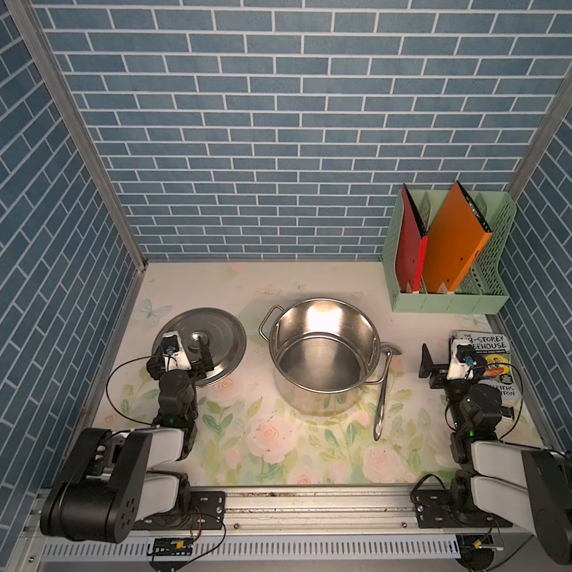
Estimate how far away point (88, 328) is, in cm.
95.9
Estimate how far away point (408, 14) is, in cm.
72.6
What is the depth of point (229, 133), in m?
0.92
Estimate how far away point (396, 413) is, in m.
0.89
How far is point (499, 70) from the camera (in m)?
0.81
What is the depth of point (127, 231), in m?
1.14
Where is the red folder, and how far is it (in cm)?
(411, 255), 103.5 cm
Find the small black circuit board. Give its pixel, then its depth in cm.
(181, 547), 72.4 cm
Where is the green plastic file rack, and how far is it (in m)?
(482, 289), 1.152 m
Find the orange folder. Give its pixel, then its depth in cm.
(454, 240), 101.9 cm
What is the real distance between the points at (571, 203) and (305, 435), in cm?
85.4
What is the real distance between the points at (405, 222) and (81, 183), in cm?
90.1
